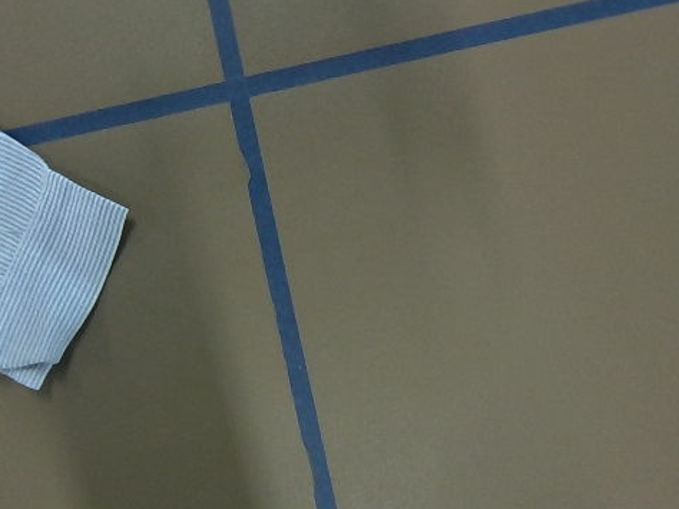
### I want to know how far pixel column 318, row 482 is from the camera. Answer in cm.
33.4 cm

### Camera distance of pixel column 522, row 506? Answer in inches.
13.2 in

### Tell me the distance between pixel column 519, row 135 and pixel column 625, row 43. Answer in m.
0.068 m

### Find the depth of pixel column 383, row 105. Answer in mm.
327 mm

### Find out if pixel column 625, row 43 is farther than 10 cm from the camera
Yes

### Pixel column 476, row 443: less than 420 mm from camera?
Yes

